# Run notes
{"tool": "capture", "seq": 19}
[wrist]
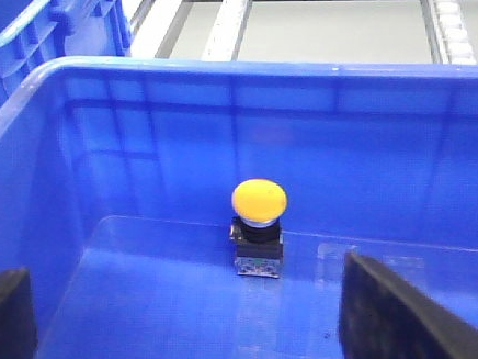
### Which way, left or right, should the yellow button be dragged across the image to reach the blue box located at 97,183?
left

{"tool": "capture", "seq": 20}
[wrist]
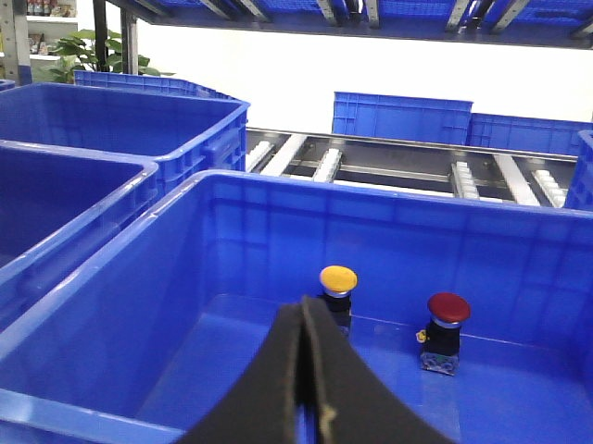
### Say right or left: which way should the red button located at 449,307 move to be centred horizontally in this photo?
left

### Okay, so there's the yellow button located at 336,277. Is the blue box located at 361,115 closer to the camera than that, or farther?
farther

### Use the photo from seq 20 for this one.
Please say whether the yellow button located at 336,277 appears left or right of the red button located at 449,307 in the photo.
left

